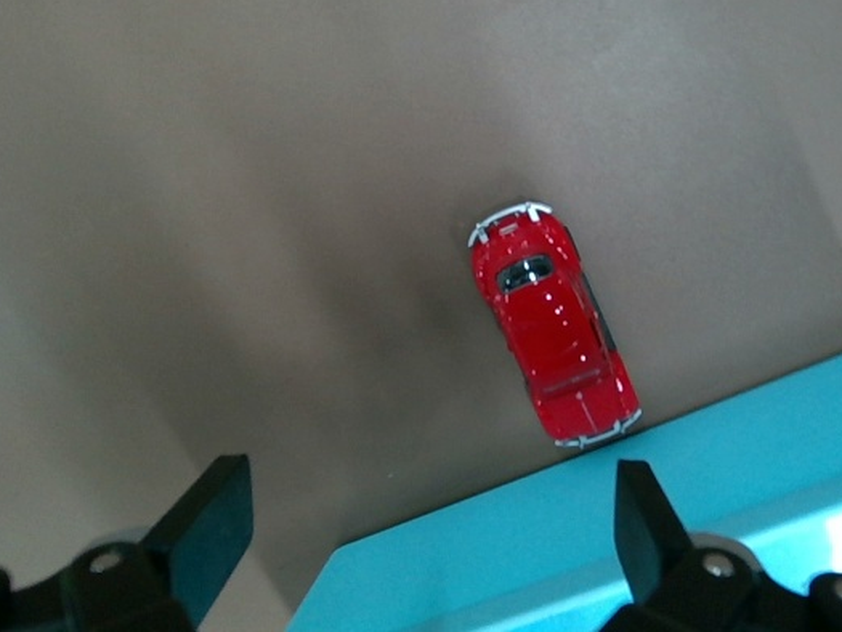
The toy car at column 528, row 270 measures 4.2 cm across.
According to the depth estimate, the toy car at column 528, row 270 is 25.6 cm from the camera.
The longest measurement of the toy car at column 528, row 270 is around 11.6 cm.
